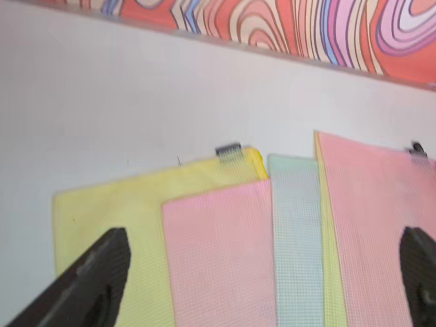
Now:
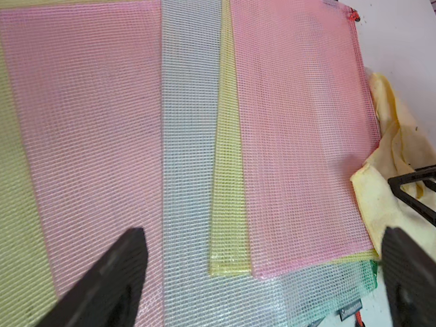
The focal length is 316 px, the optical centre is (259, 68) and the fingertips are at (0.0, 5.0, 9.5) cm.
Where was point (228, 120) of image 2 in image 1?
[334, 300]
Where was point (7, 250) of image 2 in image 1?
out of view
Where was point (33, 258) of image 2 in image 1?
out of view
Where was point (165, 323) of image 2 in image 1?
out of view
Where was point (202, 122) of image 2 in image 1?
[311, 302]
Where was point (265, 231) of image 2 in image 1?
out of view
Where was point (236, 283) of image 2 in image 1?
out of view
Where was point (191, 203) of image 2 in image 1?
out of view
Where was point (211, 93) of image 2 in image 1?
[317, 270]
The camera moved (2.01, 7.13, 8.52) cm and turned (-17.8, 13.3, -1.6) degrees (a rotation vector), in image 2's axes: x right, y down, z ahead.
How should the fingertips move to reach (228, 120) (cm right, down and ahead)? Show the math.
Same point in image 1: (334, 300)
Lens distortion: small, but non-square pixels can throw off triangulation
Estimated depth ≈ 33.1 cm
Right of the camera ≈ -3.2 cm
Down from the camera ≈ 5.1 cm
Offset = (right, down, depth) - fingertips = (-3.2, 5.1, 33.1) - (0.0, 5.0, 9.5) = (-3.2, 0.1, 23.6) cm
Would the fingertips close on that exact spot? no
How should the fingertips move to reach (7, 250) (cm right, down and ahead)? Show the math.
Same point in image 1: out of view, so can't triangulate
Estimated depth ≈ 20.7 cm
Right of the camera ≈ -16.6 cm
Down from the camera ≈ 11.2 cm
Offset = (right, down, depth) - fingertips = (-16.6, 11.2, 20.7) - (0.0, 5.0, 9.5) = (-16.6, 6.2, 11.2) cm
Would the fingertips close on that exact spot? no
